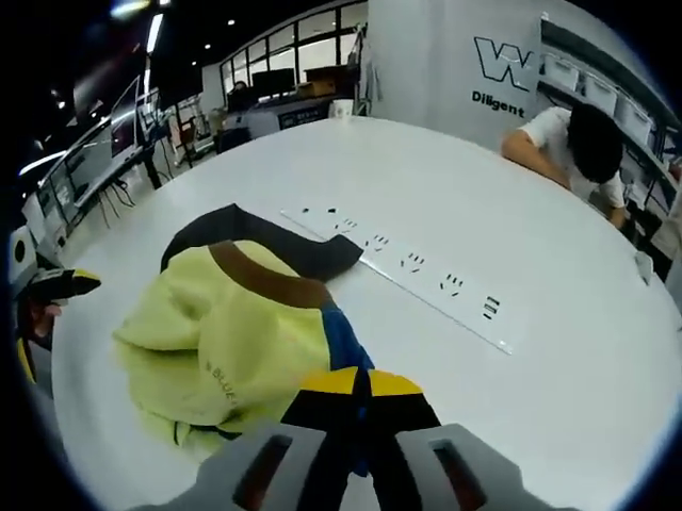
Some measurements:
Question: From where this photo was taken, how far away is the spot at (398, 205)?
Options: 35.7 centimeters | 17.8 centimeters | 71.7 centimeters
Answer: 35.7 centimeters

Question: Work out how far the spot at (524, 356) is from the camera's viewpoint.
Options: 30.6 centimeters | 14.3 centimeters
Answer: 14.3 centimeters

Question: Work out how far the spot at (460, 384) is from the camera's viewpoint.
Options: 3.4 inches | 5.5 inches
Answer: 5.5 inches

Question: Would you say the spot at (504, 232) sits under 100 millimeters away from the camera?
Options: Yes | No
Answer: No

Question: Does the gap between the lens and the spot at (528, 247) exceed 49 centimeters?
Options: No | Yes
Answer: No

